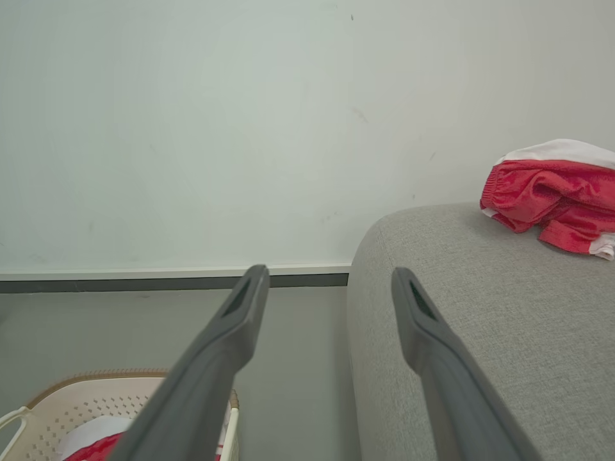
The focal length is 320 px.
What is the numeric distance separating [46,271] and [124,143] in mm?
454

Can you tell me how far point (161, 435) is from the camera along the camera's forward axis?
0.054m

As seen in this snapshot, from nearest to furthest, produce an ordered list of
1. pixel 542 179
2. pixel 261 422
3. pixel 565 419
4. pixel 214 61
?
1. pixel 565 419
2. pixel 542 179
3. pixel 261 422
4. pixel 214 61

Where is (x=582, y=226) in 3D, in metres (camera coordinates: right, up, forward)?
(0.291, 0.005, 0.302)

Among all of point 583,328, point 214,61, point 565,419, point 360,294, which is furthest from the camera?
point 214,61

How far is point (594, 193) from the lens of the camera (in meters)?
0.286

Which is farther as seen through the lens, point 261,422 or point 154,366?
point 154,366

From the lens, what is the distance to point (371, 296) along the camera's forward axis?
37.5 cm

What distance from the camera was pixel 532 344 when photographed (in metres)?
0.222

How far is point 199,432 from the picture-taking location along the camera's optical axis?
0.060m

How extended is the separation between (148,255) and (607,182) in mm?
895

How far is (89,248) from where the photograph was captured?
2.678 ft

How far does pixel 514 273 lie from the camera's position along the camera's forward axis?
0.949 ft

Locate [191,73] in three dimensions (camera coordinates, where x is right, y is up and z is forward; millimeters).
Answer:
(-217, 294, 621)

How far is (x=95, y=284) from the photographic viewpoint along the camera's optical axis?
863 millimetres

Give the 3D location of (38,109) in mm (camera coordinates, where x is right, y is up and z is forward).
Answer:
(-538, 242, 659)

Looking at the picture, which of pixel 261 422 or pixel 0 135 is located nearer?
pixel 261 422

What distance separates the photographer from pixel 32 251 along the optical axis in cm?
82.5

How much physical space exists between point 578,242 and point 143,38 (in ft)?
2.433

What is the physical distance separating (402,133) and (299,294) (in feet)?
1.541

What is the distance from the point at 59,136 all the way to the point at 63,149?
27 mm

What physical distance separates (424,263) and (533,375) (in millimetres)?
160

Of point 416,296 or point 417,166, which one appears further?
point 417,166
